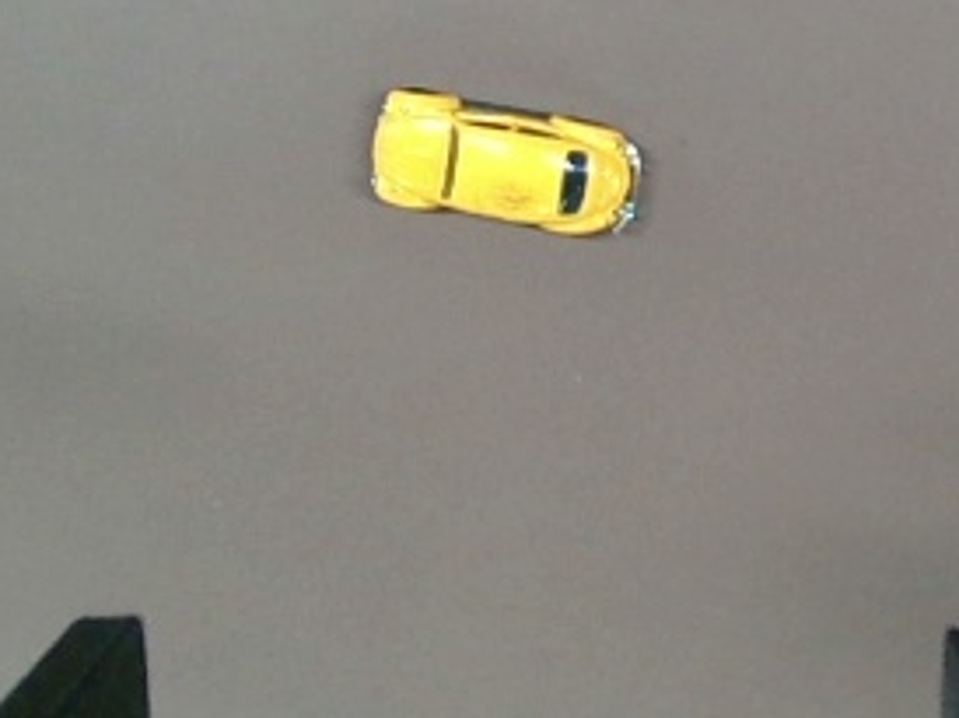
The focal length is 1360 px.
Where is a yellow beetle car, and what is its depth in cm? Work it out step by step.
Location: (446, 155)
Endpoints: (376, 142), (635, 185)
Size in pixels = sqrt((635 - 376)^2 + (185 - 142)^2) = 263 px
Physical size: about 10.6 cm
Distance from the camera = focal length * physical size / size in pixels = 1360 * 10.6 / 263 = 54.8 cm
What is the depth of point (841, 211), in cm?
56.5
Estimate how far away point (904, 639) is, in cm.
58.2
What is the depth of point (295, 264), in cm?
58.3
